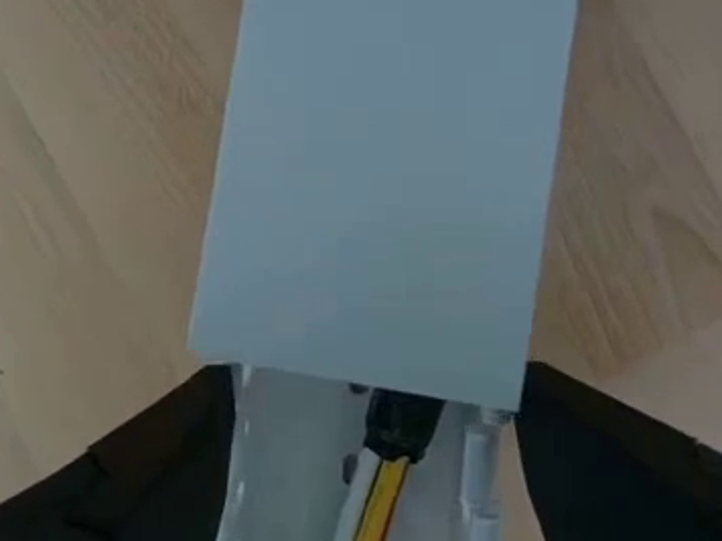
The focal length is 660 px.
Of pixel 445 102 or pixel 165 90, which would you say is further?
pixel 165 90

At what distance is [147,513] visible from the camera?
0.062 meters

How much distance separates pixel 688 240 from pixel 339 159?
0.098 metres

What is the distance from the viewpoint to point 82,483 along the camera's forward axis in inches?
2.50

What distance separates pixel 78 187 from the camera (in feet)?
0.510

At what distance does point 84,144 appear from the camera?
0.155m

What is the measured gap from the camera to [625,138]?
0.502 ft

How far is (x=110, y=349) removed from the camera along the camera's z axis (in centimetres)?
15.7

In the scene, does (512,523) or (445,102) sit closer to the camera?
(445,102)

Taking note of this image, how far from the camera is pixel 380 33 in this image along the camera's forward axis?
0.093m

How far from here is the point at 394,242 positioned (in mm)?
93

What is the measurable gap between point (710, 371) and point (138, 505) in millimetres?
138

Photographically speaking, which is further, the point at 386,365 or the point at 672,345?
the point at 672,345

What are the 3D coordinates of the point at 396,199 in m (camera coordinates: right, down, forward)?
(0.005, -0.010, 0.093)

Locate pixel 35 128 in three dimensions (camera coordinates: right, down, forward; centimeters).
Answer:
(-8.0, -3.5, 15.5)

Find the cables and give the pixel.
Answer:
(364,533)

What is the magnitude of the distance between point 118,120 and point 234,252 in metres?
0.081

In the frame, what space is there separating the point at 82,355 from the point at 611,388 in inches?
4.99
